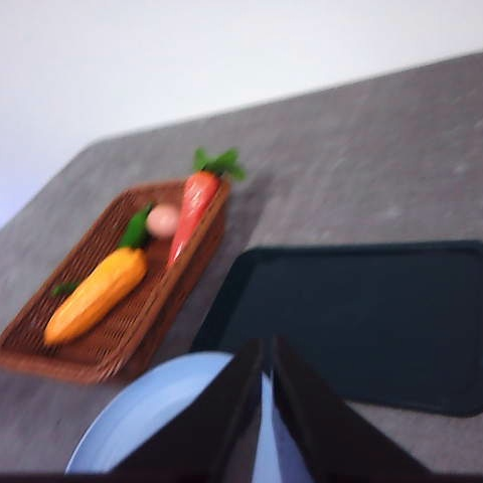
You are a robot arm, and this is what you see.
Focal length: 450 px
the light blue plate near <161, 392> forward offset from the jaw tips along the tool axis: 228 mm
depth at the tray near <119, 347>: 403 mm
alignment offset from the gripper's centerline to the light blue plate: left: 93 mm and down: 205 mm
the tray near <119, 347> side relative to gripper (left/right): left
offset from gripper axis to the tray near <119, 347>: left: 129 mm and down: 163 mm
